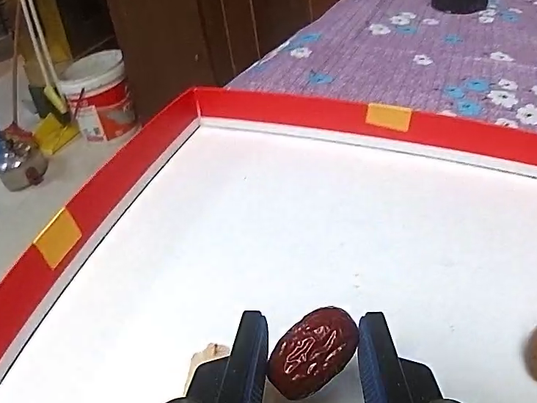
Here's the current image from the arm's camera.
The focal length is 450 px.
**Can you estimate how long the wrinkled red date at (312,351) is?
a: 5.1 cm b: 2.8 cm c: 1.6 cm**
b

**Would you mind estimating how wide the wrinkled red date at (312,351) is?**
1.8 cm

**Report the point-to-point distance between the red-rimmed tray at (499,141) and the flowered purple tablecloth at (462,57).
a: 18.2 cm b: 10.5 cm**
a

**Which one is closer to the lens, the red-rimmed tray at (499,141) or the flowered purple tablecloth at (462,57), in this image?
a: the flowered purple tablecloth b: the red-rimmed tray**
b

